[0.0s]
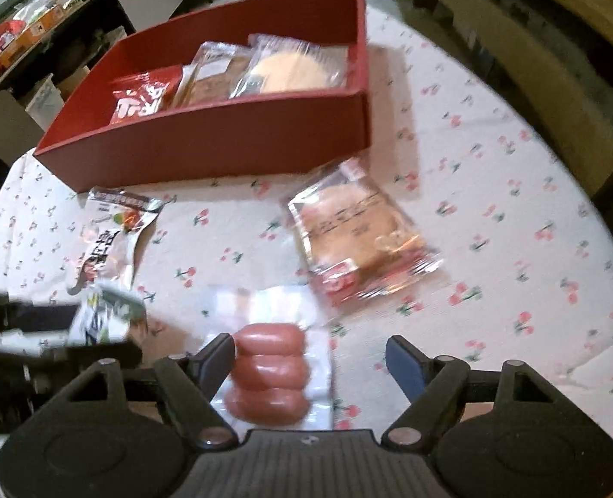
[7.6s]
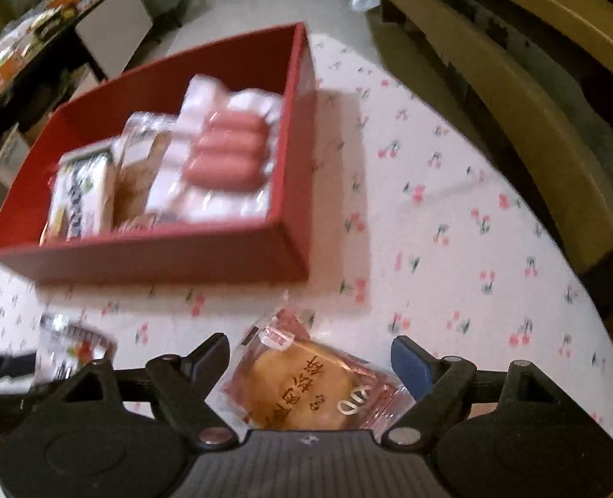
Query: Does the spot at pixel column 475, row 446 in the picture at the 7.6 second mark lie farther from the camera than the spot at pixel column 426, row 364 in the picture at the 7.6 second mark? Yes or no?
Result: No.
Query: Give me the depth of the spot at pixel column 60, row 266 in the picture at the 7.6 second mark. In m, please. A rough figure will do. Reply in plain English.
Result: 0.18 meters from the camera.
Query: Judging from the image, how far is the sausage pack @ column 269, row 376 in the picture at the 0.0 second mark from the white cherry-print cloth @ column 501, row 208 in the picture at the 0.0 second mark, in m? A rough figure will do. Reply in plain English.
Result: It's about 0.17 meters.
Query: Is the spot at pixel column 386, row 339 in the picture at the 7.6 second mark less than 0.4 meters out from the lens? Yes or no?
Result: Yes.
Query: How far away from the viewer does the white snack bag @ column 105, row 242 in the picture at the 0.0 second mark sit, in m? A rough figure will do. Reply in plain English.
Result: 0.20 meters.
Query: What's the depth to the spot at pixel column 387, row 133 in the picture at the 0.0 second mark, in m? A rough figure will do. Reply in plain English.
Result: The camera is 0.22 meters from the spot at pixel column 387, row 133 in the picture at the 0.0 second mark.
